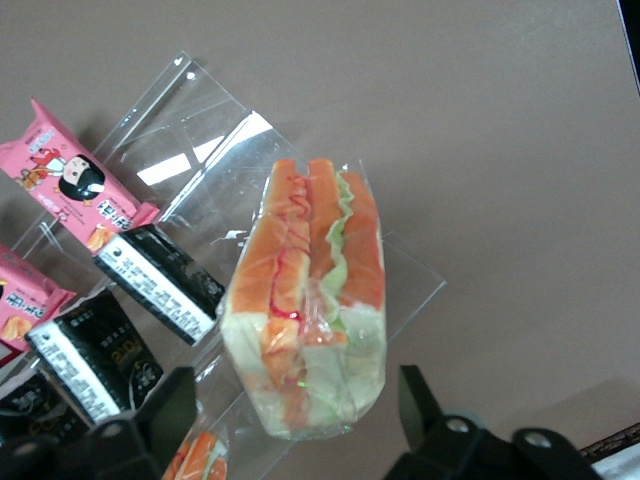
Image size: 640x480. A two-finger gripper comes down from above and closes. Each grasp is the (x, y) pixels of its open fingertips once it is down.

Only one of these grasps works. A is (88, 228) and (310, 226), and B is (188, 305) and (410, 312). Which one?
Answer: B

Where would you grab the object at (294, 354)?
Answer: [[194, 305], [404, 311]]

